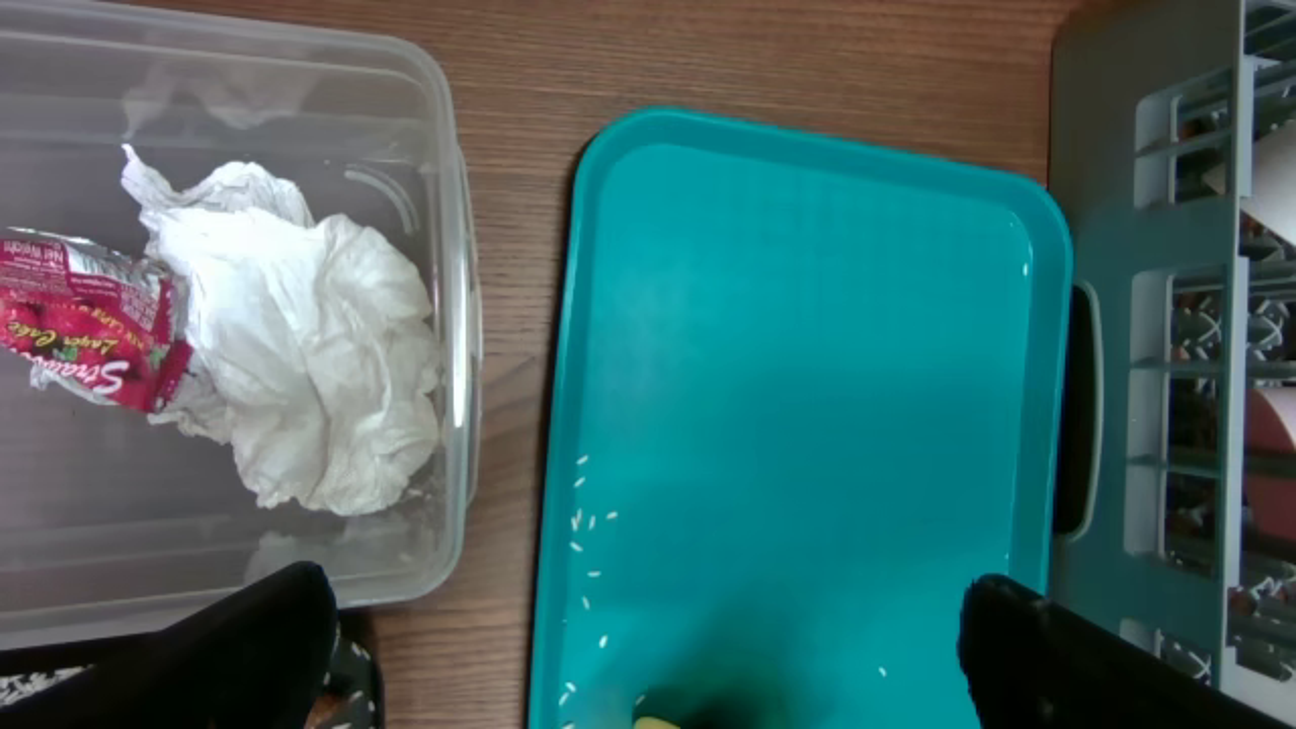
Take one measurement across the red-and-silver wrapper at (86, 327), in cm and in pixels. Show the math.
Physical size ≈ 5.7 cm
Opposite edges: (69, 387), (110, 249)
Size in pixels = √((110 - 69)² + (387 - 249)²) = 144 px
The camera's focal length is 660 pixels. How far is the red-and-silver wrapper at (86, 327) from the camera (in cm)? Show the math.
Distance from the camera = focal length × physical size / size in pixels = 660 × 5.7 / 144 = 26.1 cm
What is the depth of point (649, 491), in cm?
34.5
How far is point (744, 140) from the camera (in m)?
0.352
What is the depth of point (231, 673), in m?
0.073
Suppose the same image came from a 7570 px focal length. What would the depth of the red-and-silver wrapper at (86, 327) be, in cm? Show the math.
Distance from the camera = focal length × physical size / size in pixels = 7570 × 5.7 / 144 = 299.6 cm
